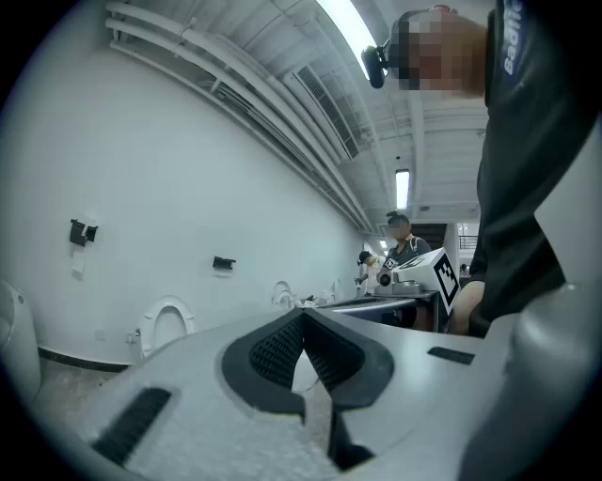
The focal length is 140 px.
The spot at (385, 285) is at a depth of 18.1 centimeters.
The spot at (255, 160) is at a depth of 140.9 centimeters.
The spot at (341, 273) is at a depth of 320.6 centimeters.
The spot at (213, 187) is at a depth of 108.0 centimeters.
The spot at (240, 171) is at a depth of 128.1 centimeters.
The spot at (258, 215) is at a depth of 146.3 centimeters.
